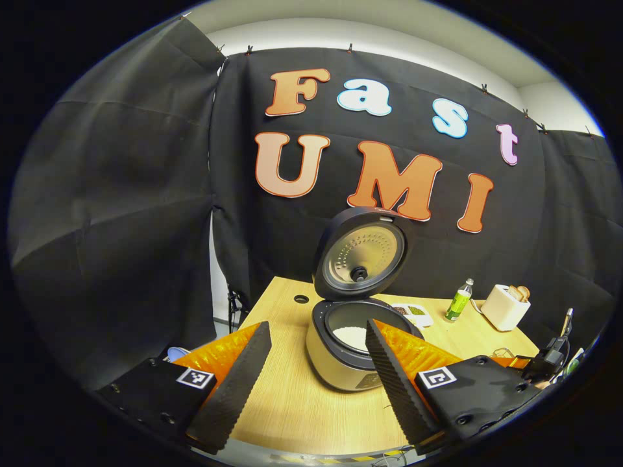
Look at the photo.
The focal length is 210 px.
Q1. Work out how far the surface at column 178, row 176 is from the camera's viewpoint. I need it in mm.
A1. 671 mm

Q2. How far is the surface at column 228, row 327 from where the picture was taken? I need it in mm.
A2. 1222 mm

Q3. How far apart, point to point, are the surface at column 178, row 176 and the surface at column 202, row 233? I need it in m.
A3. 0.34 m

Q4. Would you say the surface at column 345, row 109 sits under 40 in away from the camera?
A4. Yes

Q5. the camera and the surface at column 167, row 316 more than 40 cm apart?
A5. Yes

